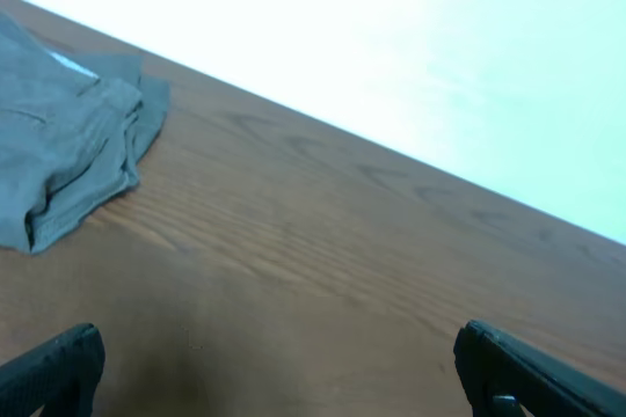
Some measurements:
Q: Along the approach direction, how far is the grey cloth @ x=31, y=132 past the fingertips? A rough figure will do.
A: 0.25 m
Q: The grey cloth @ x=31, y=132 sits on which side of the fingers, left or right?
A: left
